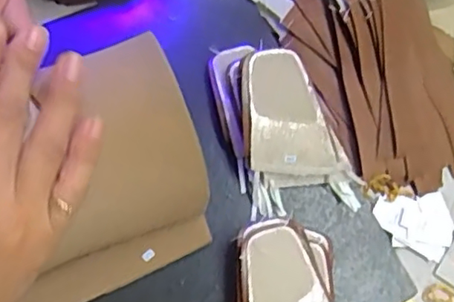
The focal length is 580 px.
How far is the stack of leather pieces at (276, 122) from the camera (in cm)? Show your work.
Edges: (231, 49), (284, 217)
True size ≈ 12.5 cm
Size in the image = √((284 - 231)² + (217 - 49)²) = 176 px
Distance from the camera = focal length × true size / size in the image = 580 × 12.5 / 176 = 41.2 cm
